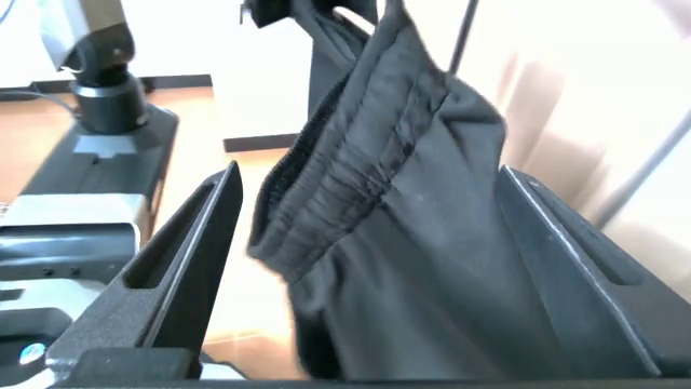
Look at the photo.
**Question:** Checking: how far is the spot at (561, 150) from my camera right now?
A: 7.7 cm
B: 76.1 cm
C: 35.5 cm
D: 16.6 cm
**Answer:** B

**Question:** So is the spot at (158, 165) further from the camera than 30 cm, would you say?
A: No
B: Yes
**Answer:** B

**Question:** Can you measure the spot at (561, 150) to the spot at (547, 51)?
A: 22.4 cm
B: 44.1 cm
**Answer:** A

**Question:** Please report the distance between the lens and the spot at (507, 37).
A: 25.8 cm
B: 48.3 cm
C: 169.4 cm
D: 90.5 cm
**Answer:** D

